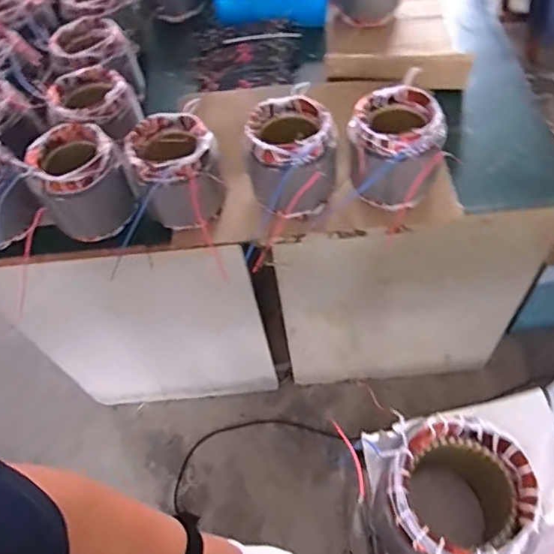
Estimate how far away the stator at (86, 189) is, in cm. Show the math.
Opposite edges: (49, 129), (118, 233)
Physical span ≈ 22.1 cm
Span in the image = sqrt((118 - 49)^2 + (233 - 129)^2) = 125 px
Focal length ≈ 540 px
Distance = focal length * physical span / span in the image = 540 * 22.1 / 125 = 95.5 cm
